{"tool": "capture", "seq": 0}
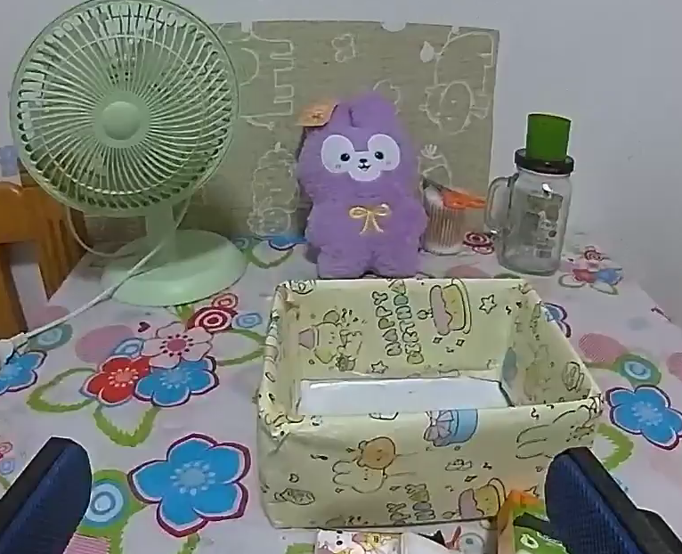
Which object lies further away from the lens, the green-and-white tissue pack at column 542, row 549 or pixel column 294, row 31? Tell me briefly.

pixel column 294, row 31

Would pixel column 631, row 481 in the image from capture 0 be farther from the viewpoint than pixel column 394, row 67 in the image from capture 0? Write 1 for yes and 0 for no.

0

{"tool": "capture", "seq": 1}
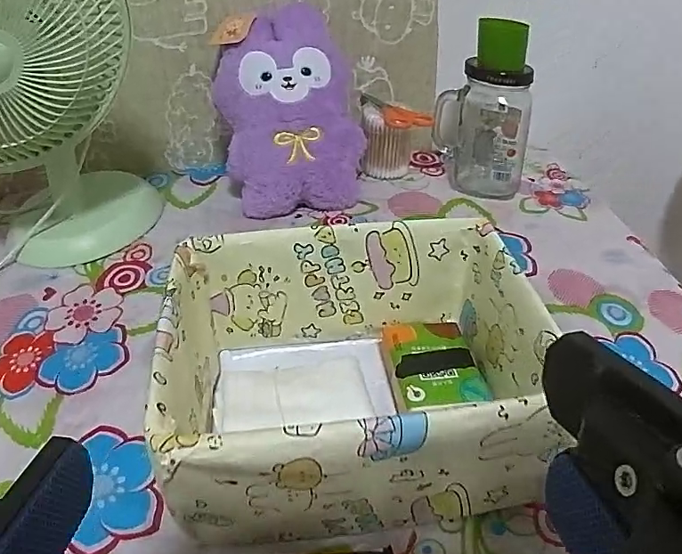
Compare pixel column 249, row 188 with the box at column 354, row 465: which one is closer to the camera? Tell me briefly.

The box at column 354, row 465 is closer to the camera.

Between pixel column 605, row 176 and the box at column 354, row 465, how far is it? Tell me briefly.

0.705 metres or so.

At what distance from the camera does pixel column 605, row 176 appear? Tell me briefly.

0.753 metres.

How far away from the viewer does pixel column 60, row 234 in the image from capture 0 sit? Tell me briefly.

Looks like 0.668 metres.

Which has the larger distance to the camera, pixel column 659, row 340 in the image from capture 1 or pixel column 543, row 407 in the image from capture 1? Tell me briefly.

That would be pixel column 659, row 340 in the image from capture 1.

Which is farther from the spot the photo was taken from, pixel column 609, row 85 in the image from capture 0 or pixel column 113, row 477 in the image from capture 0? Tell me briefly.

Pixel column 609, row 85 in the image from capture 0 is farther.

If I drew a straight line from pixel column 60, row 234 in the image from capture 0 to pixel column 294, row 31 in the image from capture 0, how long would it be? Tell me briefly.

About 0.406 metres, straight-line.

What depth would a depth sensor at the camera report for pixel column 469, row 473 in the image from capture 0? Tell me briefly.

Around 0.296 metres.

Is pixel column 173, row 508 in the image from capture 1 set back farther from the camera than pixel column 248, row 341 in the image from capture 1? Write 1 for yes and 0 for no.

0

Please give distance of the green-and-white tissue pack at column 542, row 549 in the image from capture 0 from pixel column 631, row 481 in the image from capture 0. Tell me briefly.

Around 0.150 metres, point to point.

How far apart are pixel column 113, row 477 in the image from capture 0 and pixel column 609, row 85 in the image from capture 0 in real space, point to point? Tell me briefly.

Around 0.764 metres.

